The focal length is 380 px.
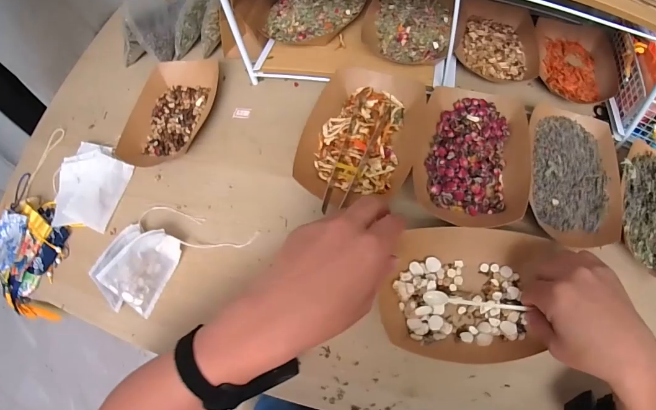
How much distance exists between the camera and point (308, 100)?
47.8cm

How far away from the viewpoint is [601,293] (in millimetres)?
221

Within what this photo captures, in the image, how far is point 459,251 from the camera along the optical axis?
0.363m

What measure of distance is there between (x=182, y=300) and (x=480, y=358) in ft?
1.017

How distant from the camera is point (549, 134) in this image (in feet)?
1.279

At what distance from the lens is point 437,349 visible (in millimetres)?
322

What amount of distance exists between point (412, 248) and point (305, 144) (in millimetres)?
160

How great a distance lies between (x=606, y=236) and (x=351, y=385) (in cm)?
31.0

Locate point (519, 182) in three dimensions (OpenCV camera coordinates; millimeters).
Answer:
(198, -26, 364)

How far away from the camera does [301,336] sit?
0.786 ft

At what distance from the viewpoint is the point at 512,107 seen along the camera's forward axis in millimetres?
428

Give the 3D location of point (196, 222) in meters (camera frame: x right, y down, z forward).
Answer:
(-0.150, 0.018, 0.419)

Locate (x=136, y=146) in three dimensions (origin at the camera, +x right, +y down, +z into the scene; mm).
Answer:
(-264, -85, 478)

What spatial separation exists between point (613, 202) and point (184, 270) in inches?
19.21

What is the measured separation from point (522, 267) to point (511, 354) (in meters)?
0.087

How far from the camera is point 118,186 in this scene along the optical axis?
0.453m

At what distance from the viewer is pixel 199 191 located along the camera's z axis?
0.438m

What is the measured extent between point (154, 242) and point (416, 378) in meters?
0.306
